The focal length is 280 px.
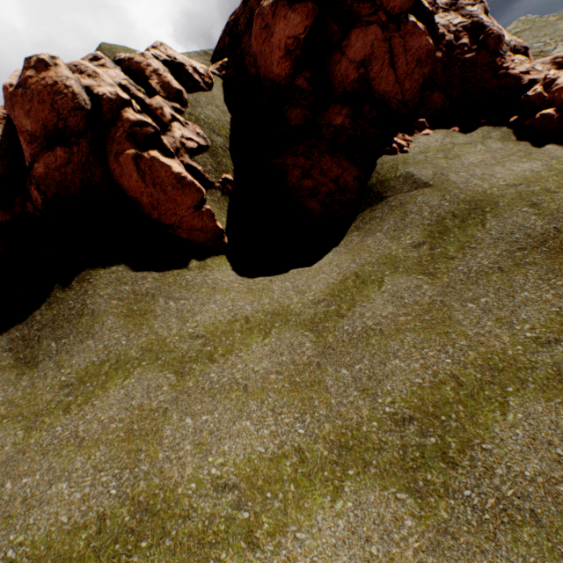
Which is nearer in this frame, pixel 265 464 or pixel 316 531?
pixel 316 531

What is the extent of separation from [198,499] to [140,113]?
9651 millimetres

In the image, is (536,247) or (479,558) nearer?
(479,558)

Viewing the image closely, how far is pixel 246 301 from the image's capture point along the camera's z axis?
754 centimetres

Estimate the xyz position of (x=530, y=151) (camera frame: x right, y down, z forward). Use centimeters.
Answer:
(763, -399, 865)

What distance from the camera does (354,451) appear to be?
184 inches

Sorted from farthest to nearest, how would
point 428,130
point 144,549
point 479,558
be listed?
1. point 428,130
2. point 144,549
3. point 479,558

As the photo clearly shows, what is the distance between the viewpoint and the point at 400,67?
10508 mm

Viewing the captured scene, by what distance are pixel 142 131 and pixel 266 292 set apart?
5.74 m

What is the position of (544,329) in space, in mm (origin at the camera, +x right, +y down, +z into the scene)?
(4873, 887, 5207)

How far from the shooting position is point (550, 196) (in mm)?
6762

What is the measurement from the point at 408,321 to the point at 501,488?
2.92 m

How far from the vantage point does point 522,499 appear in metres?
3.83

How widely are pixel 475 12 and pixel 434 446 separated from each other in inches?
612

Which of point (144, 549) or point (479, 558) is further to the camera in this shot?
point (144, 549)

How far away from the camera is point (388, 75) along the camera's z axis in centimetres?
1045

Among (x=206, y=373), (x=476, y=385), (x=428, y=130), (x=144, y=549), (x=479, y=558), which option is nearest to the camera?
(x=479, y=558)

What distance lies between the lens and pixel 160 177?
815 cm

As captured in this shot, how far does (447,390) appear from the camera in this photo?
4902 mm

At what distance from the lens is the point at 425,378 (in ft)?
16.7

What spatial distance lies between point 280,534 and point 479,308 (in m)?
5.41

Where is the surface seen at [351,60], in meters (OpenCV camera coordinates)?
(2.53, -8.01, 10.20)

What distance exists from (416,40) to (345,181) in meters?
5.90
